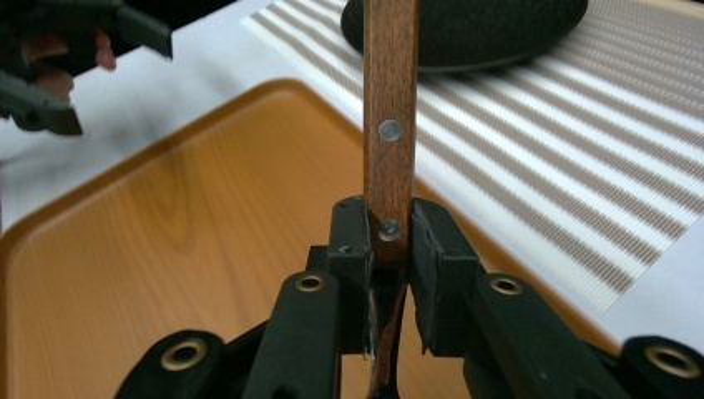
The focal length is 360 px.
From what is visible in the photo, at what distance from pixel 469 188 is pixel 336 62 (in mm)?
188

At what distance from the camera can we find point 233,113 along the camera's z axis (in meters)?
0.317

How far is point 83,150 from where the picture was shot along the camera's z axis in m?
0.338

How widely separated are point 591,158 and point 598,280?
8.4 cm

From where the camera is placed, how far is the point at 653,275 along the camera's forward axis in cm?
18.0

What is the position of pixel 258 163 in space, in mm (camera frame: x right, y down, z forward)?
(-71, -27, 275)

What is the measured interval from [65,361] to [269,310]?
0.410ft

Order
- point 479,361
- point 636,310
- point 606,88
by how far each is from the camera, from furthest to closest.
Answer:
1. point 606,88
2. point 636,310
3. point 479,361

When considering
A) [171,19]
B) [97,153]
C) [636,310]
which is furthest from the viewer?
[171,19]

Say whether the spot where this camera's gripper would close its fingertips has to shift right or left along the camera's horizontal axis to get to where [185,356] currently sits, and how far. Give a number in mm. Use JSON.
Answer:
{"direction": "left", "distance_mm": 34}

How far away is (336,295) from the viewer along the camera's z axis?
0.211 ft

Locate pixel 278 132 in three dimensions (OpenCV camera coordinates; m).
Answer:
(-0.059, -0.054, 0.292)

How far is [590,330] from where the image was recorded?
0.523ft

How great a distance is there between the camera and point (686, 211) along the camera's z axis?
195 mm

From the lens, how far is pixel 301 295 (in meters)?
0.064

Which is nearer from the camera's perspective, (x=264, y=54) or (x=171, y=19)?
(x=264, y=54)

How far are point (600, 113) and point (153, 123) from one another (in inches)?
14.61

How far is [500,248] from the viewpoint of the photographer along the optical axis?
0.188m

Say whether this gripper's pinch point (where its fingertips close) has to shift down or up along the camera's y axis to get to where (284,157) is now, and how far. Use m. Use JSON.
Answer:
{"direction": "up", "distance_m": 0.038}

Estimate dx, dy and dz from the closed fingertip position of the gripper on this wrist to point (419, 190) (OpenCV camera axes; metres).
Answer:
(0.034, -0.012, 0.114)

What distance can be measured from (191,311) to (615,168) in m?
0.269

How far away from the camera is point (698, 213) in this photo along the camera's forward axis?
0.636 feet

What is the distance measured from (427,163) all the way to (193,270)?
169 millimetres

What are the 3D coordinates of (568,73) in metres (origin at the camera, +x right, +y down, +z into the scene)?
(0.166, -0.096, 0.274)

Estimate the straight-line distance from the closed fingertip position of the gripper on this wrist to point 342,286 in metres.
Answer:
0.044

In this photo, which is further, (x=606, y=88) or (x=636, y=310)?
(x=606, y=88)

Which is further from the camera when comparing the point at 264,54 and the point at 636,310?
the point at 264,54
